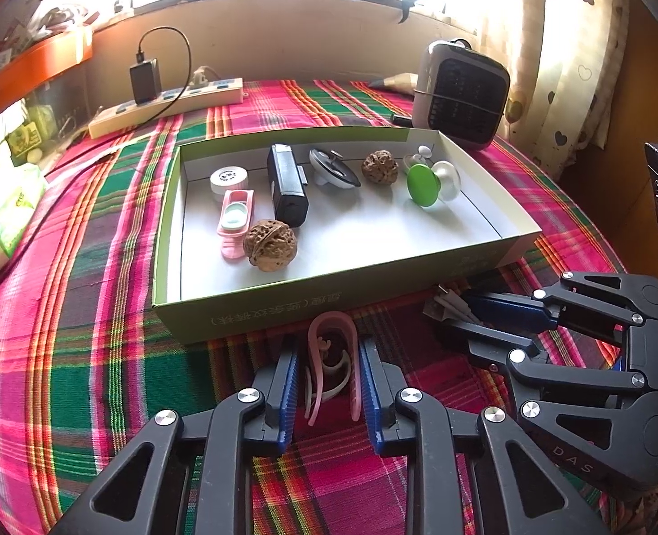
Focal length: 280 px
**Give me the direct distance from the surface at x=267, y=266 to the surface at x=481, y=416. I need it in centimetres. Answer in a sentence.**
The segment joining the surface at x=267, y=266 and the surface at x=481, y=416 has a length of 11.6 cm.

**Tell me the distance from the viewpoint to the surface at x=153, y=100. I need it in centimetres. Answer in a sentence.**
Along the camera's viewing axis, the surface at x=153, y=100 is 29.2 cm out.

**Where along the depth axis is the surface at x=267, y=266, counting from the camera in centimetres? Answer in a sentence.**
The surface at x=267, y=266 sits 13.9 cm from the camera.

**From this vantage point, how far off is the surface at x=389, y=189 in centimetres? Answer in a sentence.**
The image puts the surface at x=389, y=189 at a depth of 21.5 cm.

**Is the surface at x=338, y=286 or is the surface at x=481, y=416 the farther one from the camera? Answer in a sentence.**
Ranking the surface at x=338, y=286 and the surface at x=481, y=416 by depth, the farther comes out as the surface at x=338, y=286.

**Guess how far the surface at x=236, y=264 is from the lens. I need it in centimetres. Answer in a sentence.**
The distance from the camera to the surface at x=236, y=264 is 15.2 cm.

**How far are the surface at x=139, y=318 and the surface at x=389, y=189 from each other in centimetres? Answer in a sentence.**
The segment joining the surface at x=139, y=318 and the surface at x=389, y=189 has a length of 19.9 cm.

